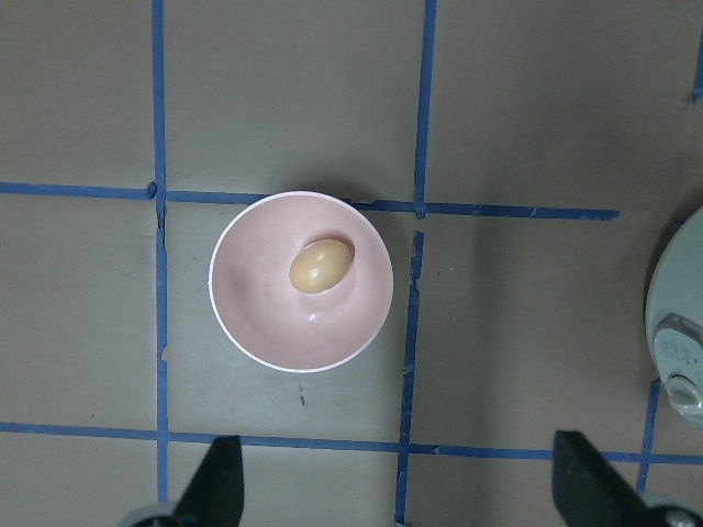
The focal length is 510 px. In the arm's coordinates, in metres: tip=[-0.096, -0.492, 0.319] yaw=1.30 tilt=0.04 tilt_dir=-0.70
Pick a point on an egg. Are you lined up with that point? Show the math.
Egg: pixel (321, 266)
Spot straight below the gripper: (373, 283)
Gap right in the image ≈ -0.047 m
Gap up in the image ≈ 0.016 m
Image right, in the arm's axes = (cos(yaw), sin(yaw)) = (cos(1.30), sin(1.30)) = (0.267, 0.964)
Image up, in the arm's axes = (-sin(yaw), cos(yaw)) = (-0.964, 0.267)
Move = gap right · image right + gap up · image up = -0.047 · (0.267, 0.964) + 0.016 · (-0.964, 0.267) = (-0.028, -0.041) m
Goal = tip + move = (-0.096, -0.492) + (-0.028, -0.041) = (-0.124, -0.533) m
Distance to move = √((-0.028)² + (-0.041)²) = 0.050 m
Lined up (within 0.02 m)? 0.050 ≥ 0.02, so no
